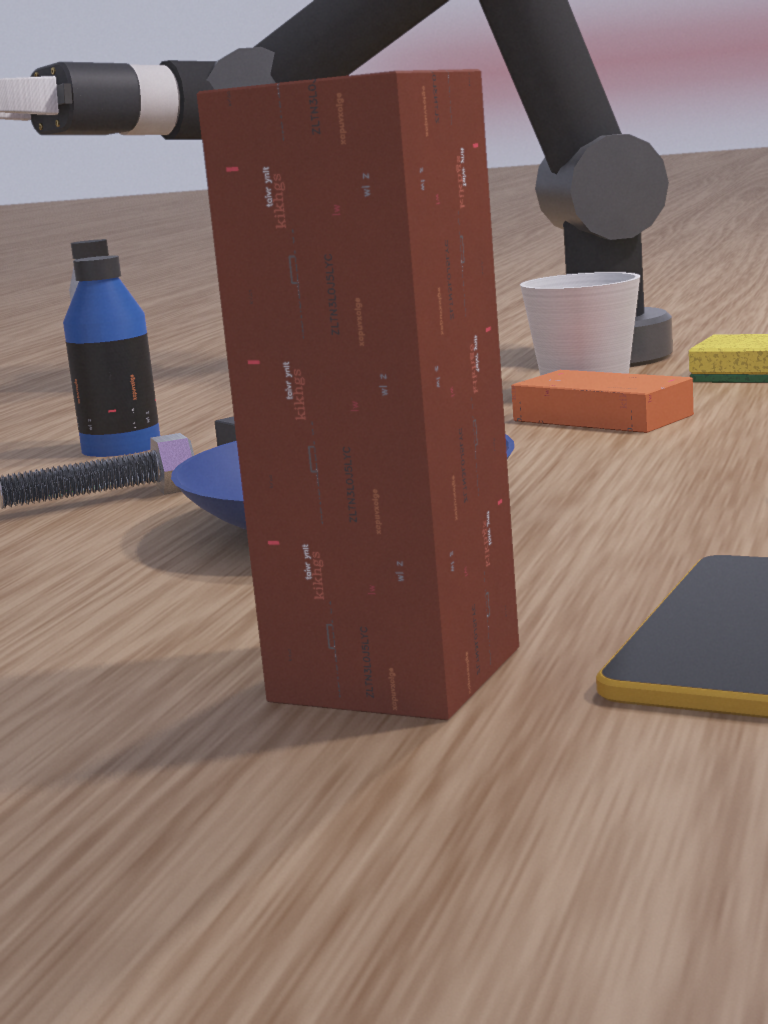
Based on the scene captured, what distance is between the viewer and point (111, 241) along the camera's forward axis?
3136 mm

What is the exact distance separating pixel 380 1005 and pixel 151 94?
0.878m

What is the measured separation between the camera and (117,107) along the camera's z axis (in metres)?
1.060

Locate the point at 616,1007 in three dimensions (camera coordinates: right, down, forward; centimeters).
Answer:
(5.3, 11.3, 33.5)

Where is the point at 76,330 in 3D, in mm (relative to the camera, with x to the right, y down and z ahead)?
(-201, -118, 957)

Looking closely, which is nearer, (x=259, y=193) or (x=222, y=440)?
(x=259, y=193)

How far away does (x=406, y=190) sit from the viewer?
455 mm

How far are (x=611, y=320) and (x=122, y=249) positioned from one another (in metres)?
2.021

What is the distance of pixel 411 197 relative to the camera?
18.04 inches

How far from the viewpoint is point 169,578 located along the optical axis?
0.692 m

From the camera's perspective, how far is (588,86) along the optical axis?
3.578 feet

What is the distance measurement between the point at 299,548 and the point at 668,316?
70.7 cm

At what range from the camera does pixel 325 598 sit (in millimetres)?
508

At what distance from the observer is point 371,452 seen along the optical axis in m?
0.485

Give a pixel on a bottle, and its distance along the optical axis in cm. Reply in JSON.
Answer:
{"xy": [109, 362], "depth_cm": 95.8}

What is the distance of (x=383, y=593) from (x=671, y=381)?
47.8 centimetres

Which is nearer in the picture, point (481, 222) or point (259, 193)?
point (259, 193)
